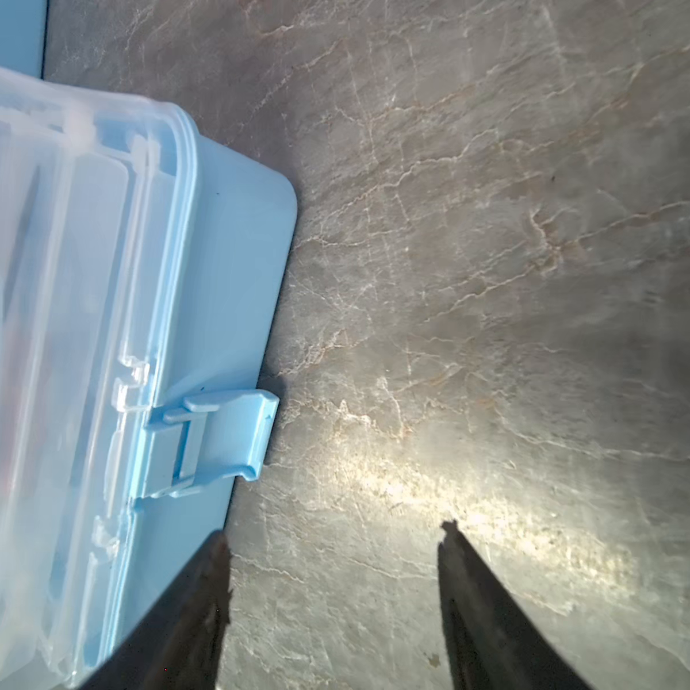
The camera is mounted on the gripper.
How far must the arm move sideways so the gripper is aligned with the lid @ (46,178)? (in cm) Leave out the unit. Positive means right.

-8.6

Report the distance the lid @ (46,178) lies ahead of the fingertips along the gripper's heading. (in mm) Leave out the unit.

61

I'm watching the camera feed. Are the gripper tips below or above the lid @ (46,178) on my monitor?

below

